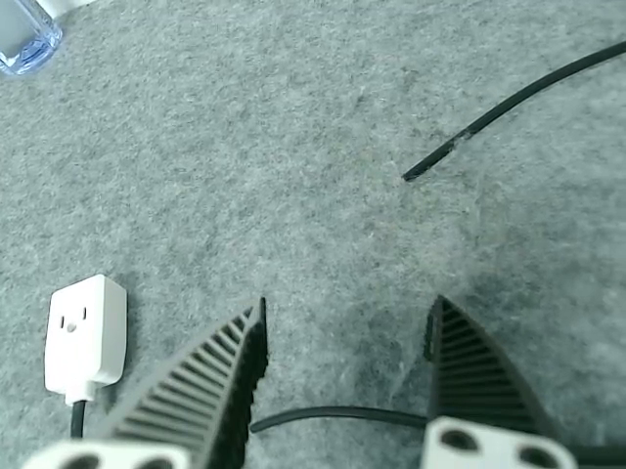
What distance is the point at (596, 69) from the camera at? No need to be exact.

about 21 cm

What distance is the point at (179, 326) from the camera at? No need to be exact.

about 21 cm

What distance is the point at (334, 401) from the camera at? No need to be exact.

about 17 cm

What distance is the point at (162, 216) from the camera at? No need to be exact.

about 24 cm

